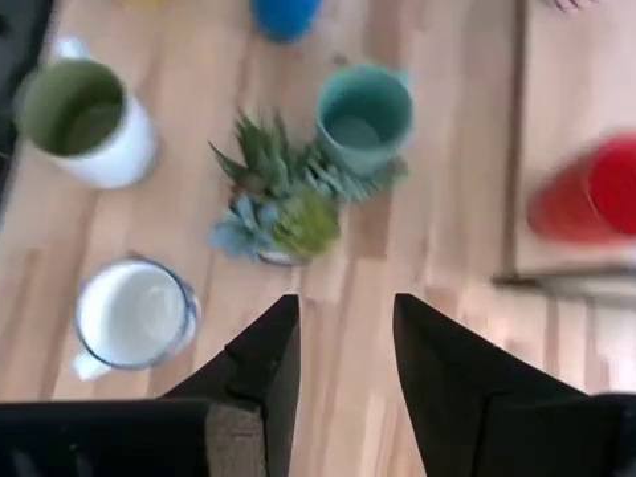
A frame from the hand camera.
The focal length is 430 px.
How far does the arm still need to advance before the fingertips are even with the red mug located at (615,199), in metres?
0.229 m
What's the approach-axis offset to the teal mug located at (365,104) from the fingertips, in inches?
14.2 in
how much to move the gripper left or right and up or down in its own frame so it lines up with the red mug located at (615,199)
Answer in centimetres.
right by 22.8 cm, down by 3.3 cm
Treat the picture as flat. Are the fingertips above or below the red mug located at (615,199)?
below
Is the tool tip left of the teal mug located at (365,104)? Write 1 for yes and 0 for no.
1
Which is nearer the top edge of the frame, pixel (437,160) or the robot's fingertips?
pixel (437,160)
